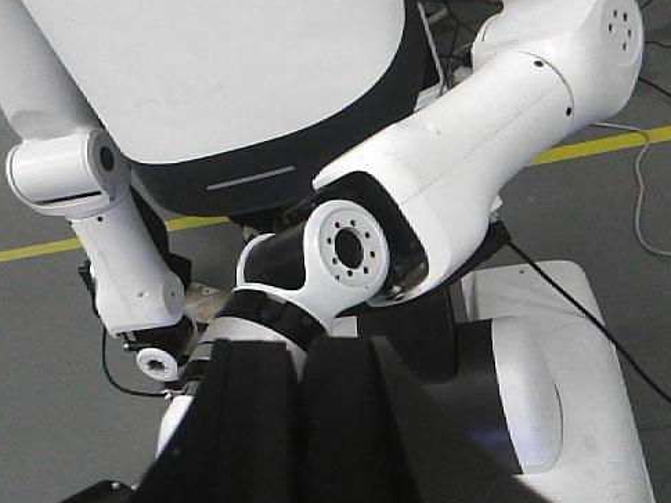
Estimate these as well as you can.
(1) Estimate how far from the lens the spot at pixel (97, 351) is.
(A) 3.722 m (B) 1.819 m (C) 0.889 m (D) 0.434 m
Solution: (B) 1.819 m
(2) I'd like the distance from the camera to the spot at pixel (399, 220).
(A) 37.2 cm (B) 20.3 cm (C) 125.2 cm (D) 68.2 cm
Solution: (A) 37.2 cm
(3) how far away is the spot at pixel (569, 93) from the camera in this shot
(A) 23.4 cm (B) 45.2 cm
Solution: (B) 45.2 cm
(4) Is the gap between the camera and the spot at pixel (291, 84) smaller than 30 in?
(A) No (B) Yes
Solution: (B) Yes
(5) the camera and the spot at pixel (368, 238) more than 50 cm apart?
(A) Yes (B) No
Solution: (B) No
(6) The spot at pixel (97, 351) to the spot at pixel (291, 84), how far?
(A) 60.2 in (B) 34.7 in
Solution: (A) 60.2 in
